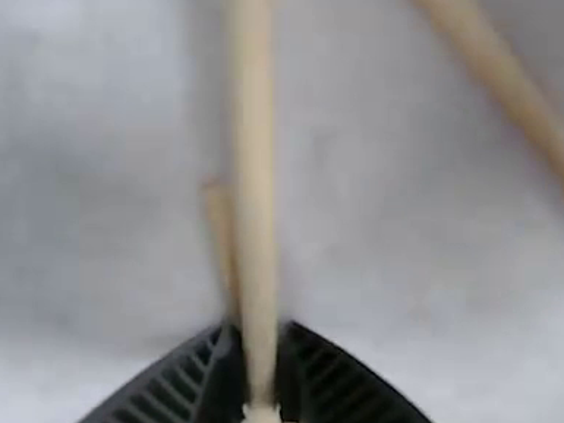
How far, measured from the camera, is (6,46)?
0.306 ft

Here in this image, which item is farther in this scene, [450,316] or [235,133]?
[450,316]

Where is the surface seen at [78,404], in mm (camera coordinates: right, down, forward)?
(-40, 38, 130)

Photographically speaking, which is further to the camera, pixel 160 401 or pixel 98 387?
pixel 98 387

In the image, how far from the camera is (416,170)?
0.10 meters

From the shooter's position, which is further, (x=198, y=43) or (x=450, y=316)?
(x=450, y=316)

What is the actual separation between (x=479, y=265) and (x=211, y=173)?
0.05 meters

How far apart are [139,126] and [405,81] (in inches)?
1.56

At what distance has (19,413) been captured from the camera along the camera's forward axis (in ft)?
0.43

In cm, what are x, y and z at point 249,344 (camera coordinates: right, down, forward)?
(-0.6, 2.4, 12.0)

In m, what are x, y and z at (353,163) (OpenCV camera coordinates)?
(0.011, -0.007, 0.102)

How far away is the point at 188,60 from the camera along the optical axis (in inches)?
3.71

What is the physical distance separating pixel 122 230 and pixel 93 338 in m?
0.03

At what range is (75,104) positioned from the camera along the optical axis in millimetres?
97

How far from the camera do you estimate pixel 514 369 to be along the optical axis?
0.13 meters

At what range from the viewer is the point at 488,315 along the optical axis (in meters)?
0.12

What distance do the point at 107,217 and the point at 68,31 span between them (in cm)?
3.0

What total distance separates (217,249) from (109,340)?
2.8 cm

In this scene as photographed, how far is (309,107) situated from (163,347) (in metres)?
0.06

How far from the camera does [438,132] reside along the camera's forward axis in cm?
10.0

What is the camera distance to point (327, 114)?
3.87 inches
